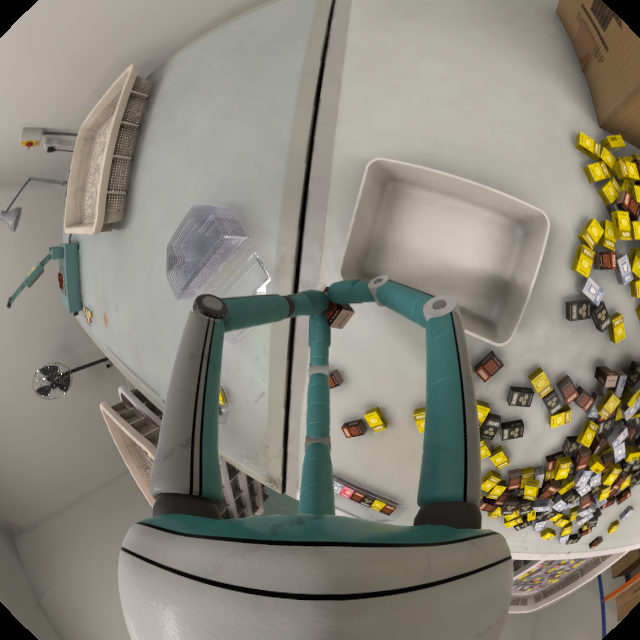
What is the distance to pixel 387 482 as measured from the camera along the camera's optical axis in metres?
0.289

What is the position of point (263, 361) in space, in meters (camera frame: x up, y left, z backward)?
(-0.055, 0.075, -0.332)

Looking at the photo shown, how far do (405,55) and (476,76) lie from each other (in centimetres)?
8.1

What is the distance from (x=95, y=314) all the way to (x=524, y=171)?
1157mm

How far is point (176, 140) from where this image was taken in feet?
1.082

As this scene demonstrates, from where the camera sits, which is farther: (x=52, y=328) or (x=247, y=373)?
(x=52, y=328)

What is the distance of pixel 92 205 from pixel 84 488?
3444mm

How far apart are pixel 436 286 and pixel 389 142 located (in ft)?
0.486

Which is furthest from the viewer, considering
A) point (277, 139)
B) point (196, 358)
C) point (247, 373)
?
point (247, 373)

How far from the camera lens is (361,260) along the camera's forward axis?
0.765ft

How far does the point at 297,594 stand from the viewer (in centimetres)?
1.4

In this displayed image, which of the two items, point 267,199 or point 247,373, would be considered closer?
point 267,199

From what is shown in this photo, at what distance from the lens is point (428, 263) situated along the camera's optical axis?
214 millimetres

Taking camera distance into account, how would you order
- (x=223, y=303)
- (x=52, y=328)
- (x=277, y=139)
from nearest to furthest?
(x=223, y=303) < (x=277, y=139) < (x=52, y=328)

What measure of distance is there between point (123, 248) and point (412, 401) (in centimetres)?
66.8

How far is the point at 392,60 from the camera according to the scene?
169 millimetres

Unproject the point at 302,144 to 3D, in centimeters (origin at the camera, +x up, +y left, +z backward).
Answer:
(19.6, 2.0, -24.0)

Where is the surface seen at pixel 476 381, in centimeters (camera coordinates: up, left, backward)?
(-6.1, -15.5, -21.7)

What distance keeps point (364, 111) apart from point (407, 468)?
41.3cm

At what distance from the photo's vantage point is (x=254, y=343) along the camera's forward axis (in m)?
0.332

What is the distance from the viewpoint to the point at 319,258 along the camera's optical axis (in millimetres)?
263

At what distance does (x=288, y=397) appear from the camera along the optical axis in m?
0.334

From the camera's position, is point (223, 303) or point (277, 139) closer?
point (223, 303)
